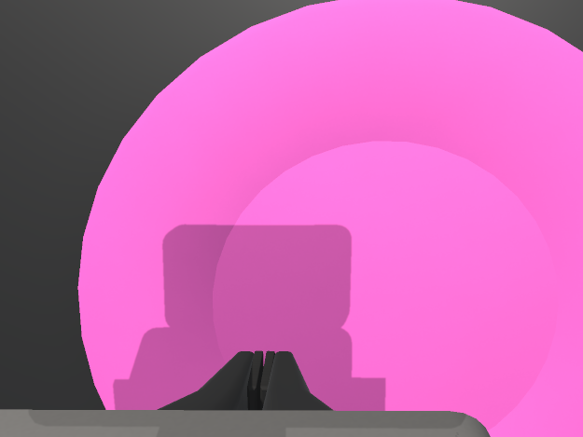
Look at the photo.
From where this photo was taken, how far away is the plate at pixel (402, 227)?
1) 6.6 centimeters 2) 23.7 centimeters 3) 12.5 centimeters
2) 23.7 centimeters
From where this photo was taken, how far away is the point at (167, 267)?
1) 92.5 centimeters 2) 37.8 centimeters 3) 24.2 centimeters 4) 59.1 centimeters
3) 24.2 centimeters
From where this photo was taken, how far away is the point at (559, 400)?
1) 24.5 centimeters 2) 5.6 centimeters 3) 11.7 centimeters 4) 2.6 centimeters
1) 24.5 centimeters
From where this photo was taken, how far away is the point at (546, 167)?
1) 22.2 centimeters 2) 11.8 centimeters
1) 22.2 centimeters
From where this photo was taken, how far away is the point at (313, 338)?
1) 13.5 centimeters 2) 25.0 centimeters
2) 25.0 centimeters
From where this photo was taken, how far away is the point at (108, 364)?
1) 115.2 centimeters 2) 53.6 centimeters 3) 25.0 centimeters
3) 25.0 centimeters
